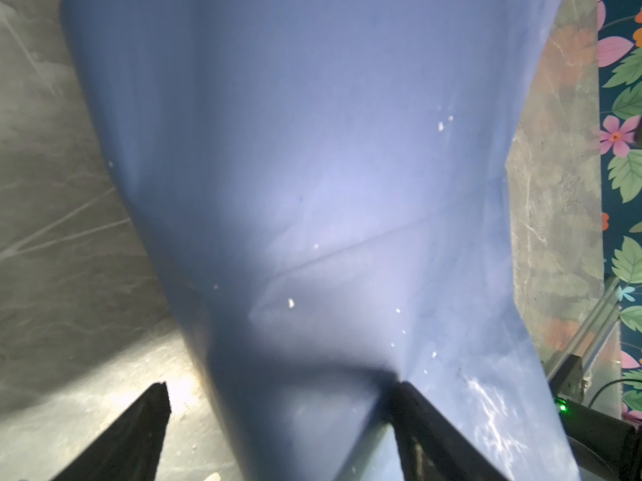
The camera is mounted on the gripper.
Input: Which is more close to camera, point (588,362) or the paper located at (329,164)?
Output: The paper located at (329,164).
Input: Which is nearest the camera out of point (126,430) and point (58,40)?
Output: Point (126,430).
Input: As seen in the photo, which lies farther from the camera: point (461,267) or point (575,355)?
Output: Point (575,355).
Input: depth of point (73,115)
Roughly is fine. Don't use digits.
Output: Nine centimetres.
Input: Tell me how far into the scene point (525,135) sits, measured from the camera. Roughly is fine. Don't use digits.
Output: Thirty-three centimetres.
